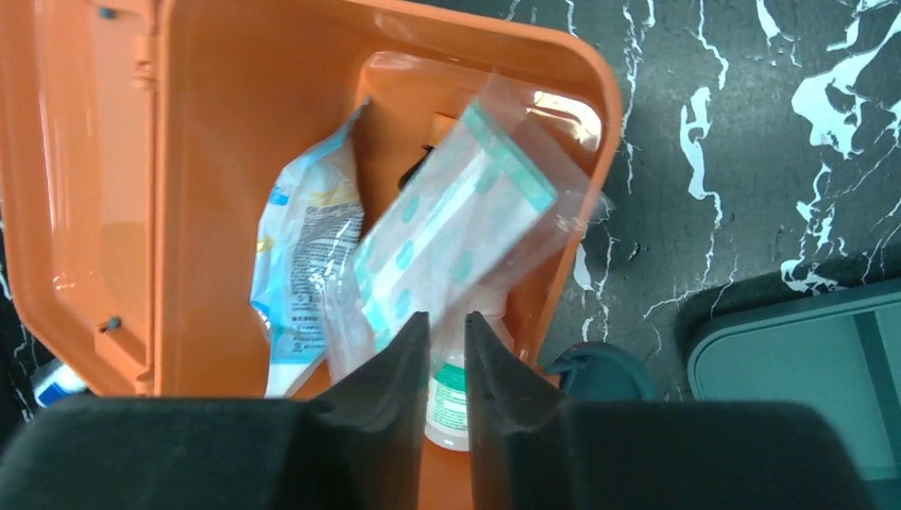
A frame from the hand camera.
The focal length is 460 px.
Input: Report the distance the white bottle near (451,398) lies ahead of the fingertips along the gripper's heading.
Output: 0.8 in
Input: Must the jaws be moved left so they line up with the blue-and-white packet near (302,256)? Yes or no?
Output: Yes
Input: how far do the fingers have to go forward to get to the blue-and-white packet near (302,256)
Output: 3.2 in
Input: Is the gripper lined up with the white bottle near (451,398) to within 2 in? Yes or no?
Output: No
